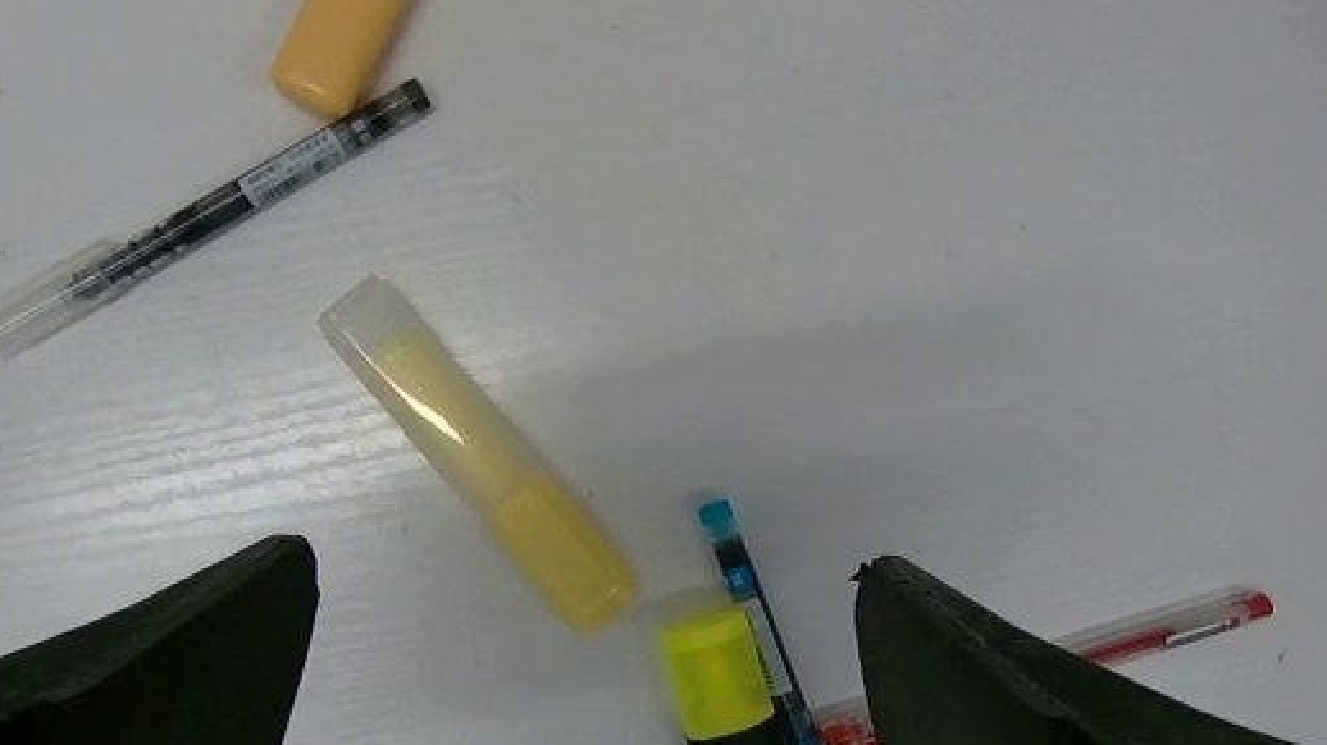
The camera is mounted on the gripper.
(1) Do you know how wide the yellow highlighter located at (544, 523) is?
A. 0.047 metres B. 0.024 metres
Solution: B
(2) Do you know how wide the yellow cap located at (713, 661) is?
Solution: 0.026 metres
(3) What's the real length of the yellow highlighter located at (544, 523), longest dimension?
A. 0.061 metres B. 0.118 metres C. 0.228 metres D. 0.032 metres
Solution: B
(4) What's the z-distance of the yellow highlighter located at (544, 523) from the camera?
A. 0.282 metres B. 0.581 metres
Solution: A
